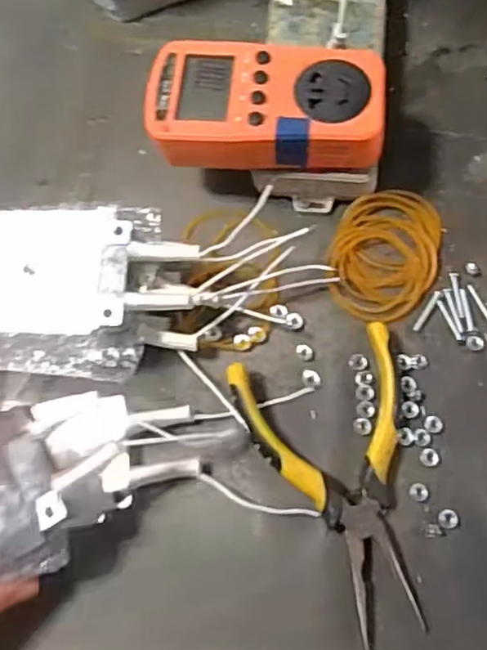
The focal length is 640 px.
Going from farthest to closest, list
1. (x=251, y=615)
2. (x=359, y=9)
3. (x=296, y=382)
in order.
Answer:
(x=359, y=9)
(x=296, y=382)
(x=251, y=615)

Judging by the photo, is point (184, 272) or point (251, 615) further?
point (184, 272)

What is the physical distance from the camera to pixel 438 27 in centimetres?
42.3

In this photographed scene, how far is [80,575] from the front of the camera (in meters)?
0.345

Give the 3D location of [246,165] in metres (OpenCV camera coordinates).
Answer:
(0.003, -0.089, 0.353)

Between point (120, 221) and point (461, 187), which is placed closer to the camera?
point (120, 221)

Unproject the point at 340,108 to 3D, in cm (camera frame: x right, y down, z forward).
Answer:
(5.2, -11.7, 33.3)

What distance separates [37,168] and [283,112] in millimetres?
175

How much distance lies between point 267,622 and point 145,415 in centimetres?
11.9

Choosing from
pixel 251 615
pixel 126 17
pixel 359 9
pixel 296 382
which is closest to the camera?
pixel 251 615

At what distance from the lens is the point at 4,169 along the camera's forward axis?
0.430 metres

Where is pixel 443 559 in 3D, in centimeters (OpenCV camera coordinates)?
(10.3, 11.9, 32.2)

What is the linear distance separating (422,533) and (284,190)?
208 mm

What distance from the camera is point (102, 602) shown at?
34.0 cm

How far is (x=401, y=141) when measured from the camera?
1.287 ft

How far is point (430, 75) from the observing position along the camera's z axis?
41.0 centimetres

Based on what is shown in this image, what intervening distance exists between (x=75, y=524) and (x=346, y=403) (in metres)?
0.149

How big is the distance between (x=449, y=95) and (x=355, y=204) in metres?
0.109

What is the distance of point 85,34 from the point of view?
1.506ft

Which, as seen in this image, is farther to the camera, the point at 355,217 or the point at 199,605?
the point at 355,217

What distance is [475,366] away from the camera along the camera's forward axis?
346 mm

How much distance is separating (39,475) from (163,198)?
0.177m

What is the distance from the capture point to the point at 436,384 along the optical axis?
1.134ft
